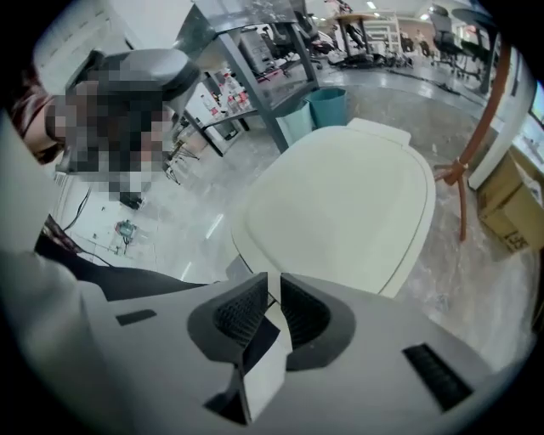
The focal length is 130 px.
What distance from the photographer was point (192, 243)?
86.0 cm

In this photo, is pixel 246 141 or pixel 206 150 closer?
pixel 246 141

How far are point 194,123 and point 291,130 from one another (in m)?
1.003

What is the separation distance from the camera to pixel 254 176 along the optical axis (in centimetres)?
90.6

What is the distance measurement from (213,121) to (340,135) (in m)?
1.155

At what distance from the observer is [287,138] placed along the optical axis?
25.05 inches

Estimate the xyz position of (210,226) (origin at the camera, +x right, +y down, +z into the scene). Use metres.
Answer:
(-0.457, 0.101, 0.861)

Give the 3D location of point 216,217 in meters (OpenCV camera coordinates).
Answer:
(-0.416, 0.040, 0.876)

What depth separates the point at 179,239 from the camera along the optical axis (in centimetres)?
95.3

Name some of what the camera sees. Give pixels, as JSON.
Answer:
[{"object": "lid", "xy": [340, 204]}]

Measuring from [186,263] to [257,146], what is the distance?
1.133 metres

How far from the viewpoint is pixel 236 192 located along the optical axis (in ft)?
2.972

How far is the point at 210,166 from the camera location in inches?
52.08

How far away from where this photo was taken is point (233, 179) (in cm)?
100.1

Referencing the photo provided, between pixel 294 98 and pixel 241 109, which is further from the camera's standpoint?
pixel 241 109

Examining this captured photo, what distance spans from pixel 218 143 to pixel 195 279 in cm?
168.1

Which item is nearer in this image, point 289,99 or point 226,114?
point 289,99

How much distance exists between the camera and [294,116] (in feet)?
1.763
